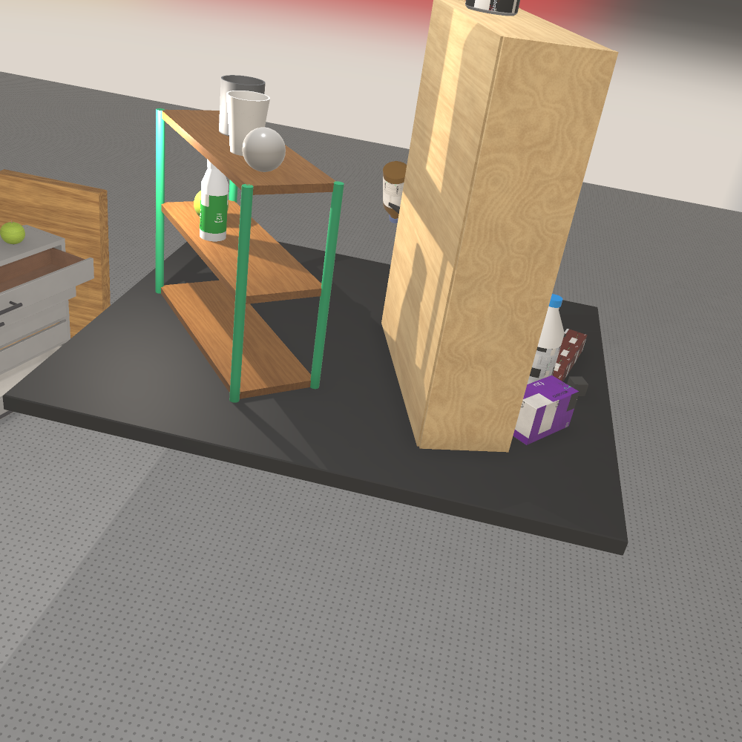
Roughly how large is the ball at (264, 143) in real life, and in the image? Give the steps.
Real span: about 6.4 cm
Edge pixels: (264, 127), (264, 171)
Span in pixels = 171 - 127 = 44 px
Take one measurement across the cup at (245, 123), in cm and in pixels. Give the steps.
Real span: about 5.8 cm
Edge pixels: (228, 123), (265, 123)
Span in pixels = 265 - 228 = 37 px
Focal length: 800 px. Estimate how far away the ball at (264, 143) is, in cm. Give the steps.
Distance = focal length * real span / span in pixels = 800 * 6.4 / 44 = 116.4 cm
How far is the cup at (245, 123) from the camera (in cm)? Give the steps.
Distance = focal length * real span / span in pixels = 800 * 5.8 / 37 = 125.4 cm
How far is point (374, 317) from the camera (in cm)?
171.7
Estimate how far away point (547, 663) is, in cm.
190.5
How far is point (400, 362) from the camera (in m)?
1.490
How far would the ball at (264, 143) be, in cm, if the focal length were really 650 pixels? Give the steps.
Distance = focal length * real span / span in pixels = 650 * 6.4 / 44 = 94.5 cm
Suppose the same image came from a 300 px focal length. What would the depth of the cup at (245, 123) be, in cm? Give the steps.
Distance = focal length * real span / span in pixels = 300 * 5.8 / 37 = 47.0 cm
